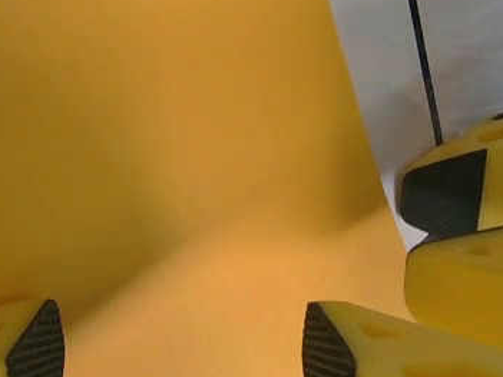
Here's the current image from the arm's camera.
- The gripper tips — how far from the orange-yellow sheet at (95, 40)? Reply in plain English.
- The orange-yellow sheet at (95, 40) is 5.1 cm away.
